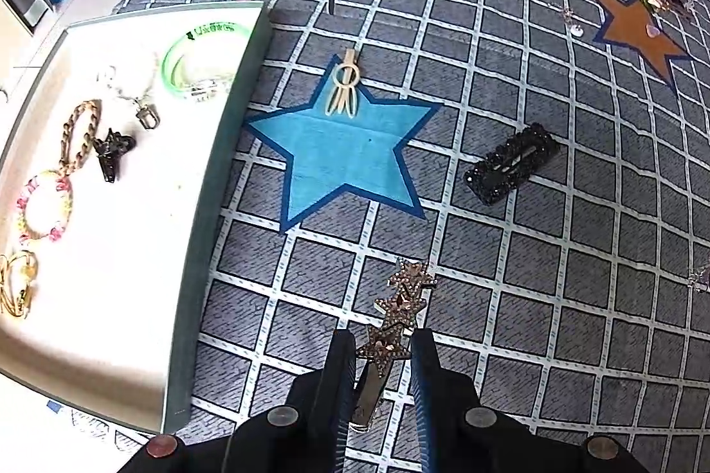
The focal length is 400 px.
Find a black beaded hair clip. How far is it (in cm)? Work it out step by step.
Location: (527, 149)
Edge pixels: (497, 146), (525, 180)
Size in pixels = √((525 - 497)² + (180 - 146)²) = 44 px
Actual size ≈ 2.9 cm
Depth = focal length × actual size / size in pixels = 400 × 2.9 / 44 = 26.4 cm
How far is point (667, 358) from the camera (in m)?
0.228
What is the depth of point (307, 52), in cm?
26.9
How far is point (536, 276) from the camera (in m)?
0.238
